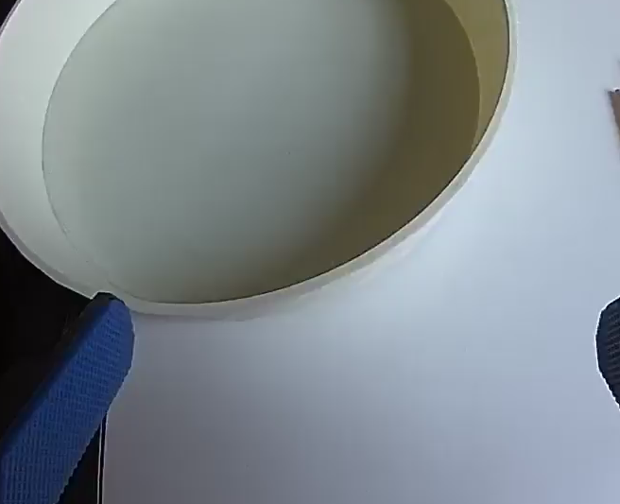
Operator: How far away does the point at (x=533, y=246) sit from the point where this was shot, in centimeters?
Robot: 28.4 cm.
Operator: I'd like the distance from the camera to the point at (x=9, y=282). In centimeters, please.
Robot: 31.9 cm.
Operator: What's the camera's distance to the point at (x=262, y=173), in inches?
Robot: 11.5 in.
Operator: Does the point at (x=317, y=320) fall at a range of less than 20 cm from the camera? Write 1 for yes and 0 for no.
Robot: 0
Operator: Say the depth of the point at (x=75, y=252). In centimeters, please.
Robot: 28.7 cm.
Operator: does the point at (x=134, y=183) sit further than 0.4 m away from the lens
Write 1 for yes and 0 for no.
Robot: 0
